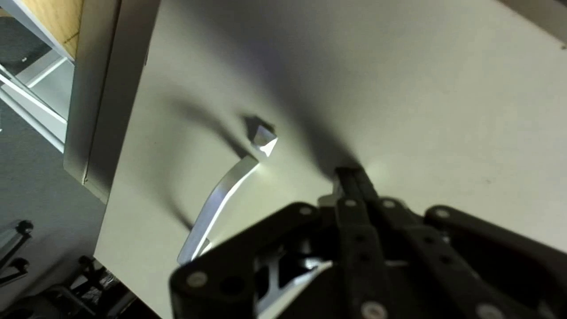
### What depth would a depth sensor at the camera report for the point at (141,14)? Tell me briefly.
Seen from the camera, the point at (141,14) lies at a depth of 25.4 centimeters.

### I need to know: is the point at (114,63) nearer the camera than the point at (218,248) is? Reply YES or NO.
NO.

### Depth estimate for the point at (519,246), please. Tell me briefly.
The point at (519,246) lies at roughly 10.1 centimeters from the camera.

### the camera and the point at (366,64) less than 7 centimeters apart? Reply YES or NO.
NO.

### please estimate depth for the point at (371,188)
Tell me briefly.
From the lens, the point at (371,188) is about 14.9 centimeters away.

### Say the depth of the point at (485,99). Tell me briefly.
The point at (485,99) lies at roughly 13.7 centimeters from the camera.

